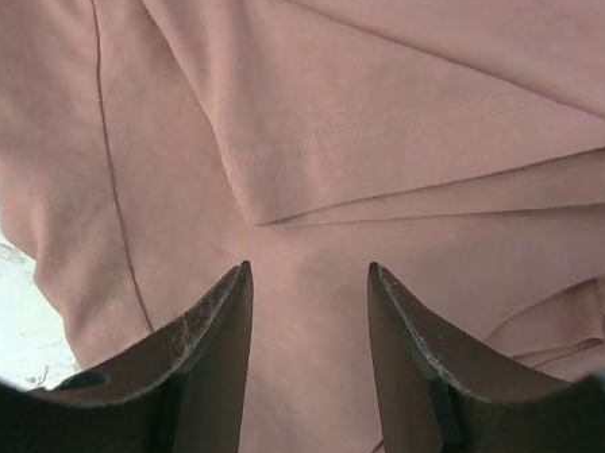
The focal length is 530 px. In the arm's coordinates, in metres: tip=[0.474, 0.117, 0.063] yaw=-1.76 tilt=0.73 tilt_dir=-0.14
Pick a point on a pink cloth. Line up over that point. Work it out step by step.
Pink cloth: pixel (473, 88)
Going straight down, the gripper lands at: (316, 246)
Gap right in the picture ~ 0.056 m
Gap up in the picture ~ 0.058 m
Picture right, in the arm's axes = (cos(yaw), sin(yaw)) = (cos(-1.76), sin(-1.76)) = (-0.188, -0.982)
Picture up, in the arm's axes = (-sin(yaw), cos(yaw)) = (0.982, -0.188)
Move = gap right * picture right + gap up * picture up = 0.056 * (-0.188, -0.982) + 0.058 * (0.982, -0.188) = (0.046, -0.066) m
Target = tip + move = (0.474, 0.117) + (0.046, -0.066) = (0.520, 0.051) m
Distance to move = sqrt(0.046**2 + (-0.066)**2) = 0.080 m
Lined up to begin with (within 0.02 m)? 0.080 >= 0.02, so no
